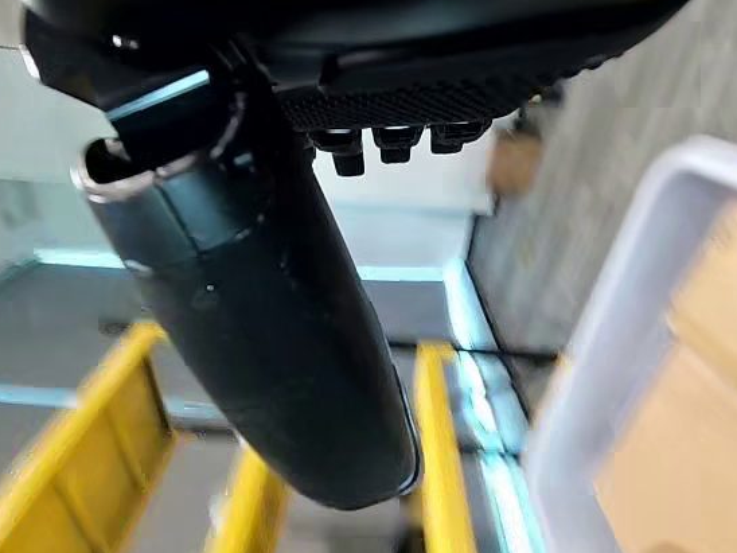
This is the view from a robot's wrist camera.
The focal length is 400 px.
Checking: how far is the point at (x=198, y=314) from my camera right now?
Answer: About 2.2 inches.
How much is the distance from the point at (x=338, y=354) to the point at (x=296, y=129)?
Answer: About 1.6 inches.
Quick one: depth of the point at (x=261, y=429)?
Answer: About 2.8 inches.
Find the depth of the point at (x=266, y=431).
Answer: About 2.8 inches.
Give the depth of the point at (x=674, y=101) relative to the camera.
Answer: About 38.9 inches.
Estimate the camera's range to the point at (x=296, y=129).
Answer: About 2.9 inches.
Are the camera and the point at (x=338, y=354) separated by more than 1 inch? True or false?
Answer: True.
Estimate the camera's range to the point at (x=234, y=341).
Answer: About 2.4 inches.
